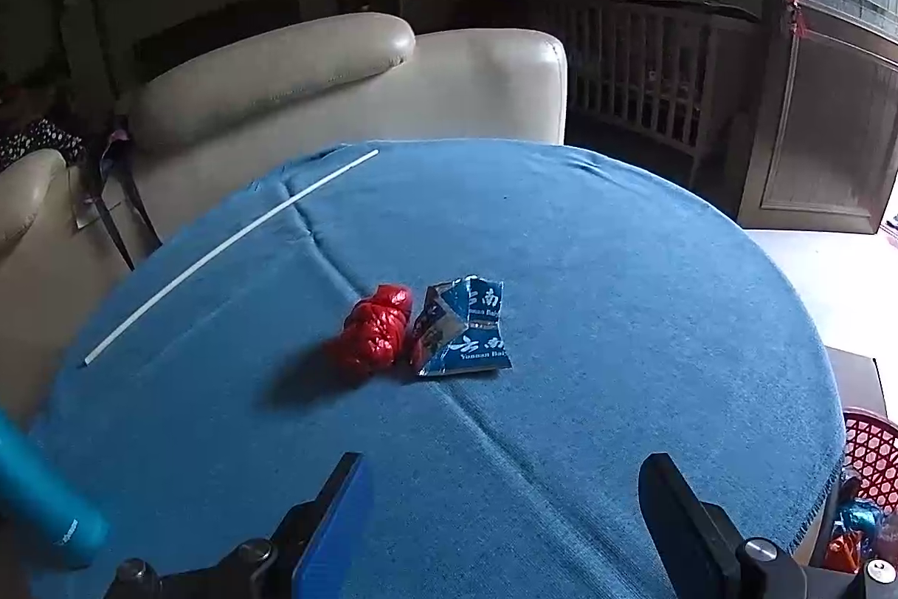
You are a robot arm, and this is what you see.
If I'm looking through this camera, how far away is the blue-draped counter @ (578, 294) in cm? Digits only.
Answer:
40.8
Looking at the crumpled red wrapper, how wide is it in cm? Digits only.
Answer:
5.2
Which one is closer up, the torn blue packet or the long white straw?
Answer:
torn blue packet
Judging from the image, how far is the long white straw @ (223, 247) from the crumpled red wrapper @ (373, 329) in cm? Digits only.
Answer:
36.3
